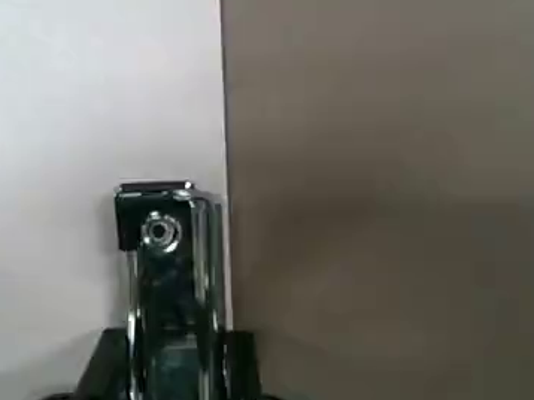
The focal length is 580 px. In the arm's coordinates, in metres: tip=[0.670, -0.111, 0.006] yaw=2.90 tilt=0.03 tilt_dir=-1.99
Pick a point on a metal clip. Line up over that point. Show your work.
Metal clip: pixel (172, 291)
Going straight down, the gripper lands at: (180, 361)
Error right in the picture: about -0.002 m
Error up in the picture: about 0.023 m
Picture right, in the arm's axes = (cos(yaw), sin(yaw)) = (cos(2.90), sin(2.90)) = (-0.971, 0.239)
Picture up, in the arm's axes = (-sin(yaw), cos(yaw)) = (-0.239, -0.971)
Move = error right * picture right + error up * picture up = -0.002 * (-0.971, 0.239) + 0.023 * (-0.239, -0.971) = (-0.004, -0.023) m
New position = tip + move = (0.670, -0.111) + (-0.004, -0.023) = (0.666, -0.134) m
Distance to move = sqrt((-0.004)^2 + (-0.023)^2) = 0.023 m
Lined up before the move (within 0.02 m)? 0.023 >= 0.02, so no
